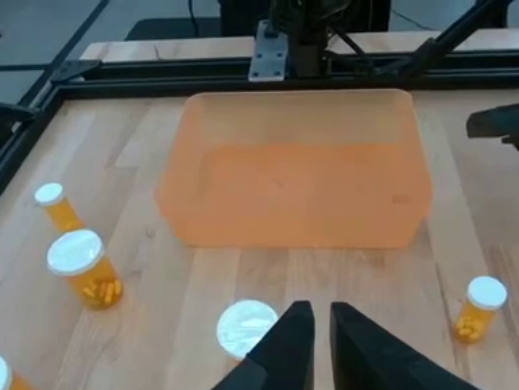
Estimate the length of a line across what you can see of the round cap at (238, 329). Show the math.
Real size ≈ 4.2 cm
Edges: (223, 346), (263, 302)
Size in pixels = √((263 - 223)² + (346 - 302)²) = 59 px
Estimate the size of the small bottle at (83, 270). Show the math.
Real size ≈ 7.3 cm
Edges: (65, 234), (101, 307)
Size in pixels = √((101 - 65)² + (307 - 234)²) = 81 px
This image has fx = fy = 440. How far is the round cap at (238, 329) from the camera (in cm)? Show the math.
Distance = focal length · real size / size in pixels = 440 · 4.2 / 59 = 31.3 cm
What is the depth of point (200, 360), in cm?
36.2
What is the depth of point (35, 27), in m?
2.791
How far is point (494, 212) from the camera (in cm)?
44.8
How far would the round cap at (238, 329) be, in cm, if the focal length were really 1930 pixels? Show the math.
Distance = focal length · real size / size in pixels = 1930 · 4.2 / 59 = 137.4 cm
